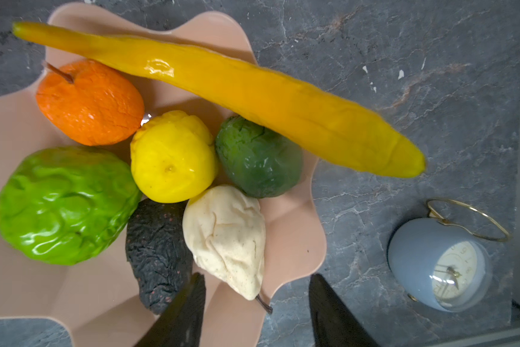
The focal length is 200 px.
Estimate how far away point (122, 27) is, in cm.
13.9
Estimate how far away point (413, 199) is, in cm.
25.1
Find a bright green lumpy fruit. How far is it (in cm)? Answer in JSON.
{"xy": [64, 205], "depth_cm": 11.2}
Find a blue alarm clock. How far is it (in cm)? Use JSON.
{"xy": [440, 261], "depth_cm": 19.9}
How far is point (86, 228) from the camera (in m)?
0.117
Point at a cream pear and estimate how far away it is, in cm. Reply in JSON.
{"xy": [229, 236], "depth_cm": 13.8}
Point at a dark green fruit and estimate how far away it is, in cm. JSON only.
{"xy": [260, 157], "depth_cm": 13.1}
